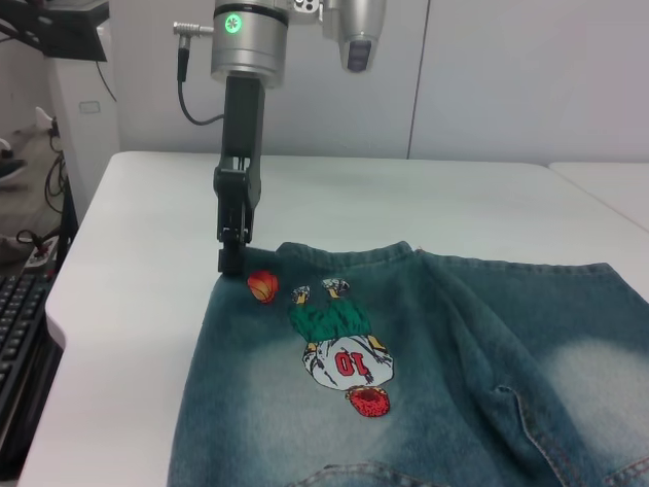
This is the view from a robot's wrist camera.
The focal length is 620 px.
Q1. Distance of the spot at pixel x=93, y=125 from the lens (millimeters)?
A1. Maybe 1276 mm.

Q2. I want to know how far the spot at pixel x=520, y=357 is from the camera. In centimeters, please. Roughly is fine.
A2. Depth: 40 cm.

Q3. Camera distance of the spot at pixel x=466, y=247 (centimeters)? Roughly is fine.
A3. 60 cm, roughly.

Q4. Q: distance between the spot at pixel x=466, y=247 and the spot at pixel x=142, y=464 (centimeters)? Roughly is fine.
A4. About 37 cm.

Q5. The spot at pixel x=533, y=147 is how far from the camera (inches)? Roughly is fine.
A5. It's 35 in away.

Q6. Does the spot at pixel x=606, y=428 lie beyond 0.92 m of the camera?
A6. no

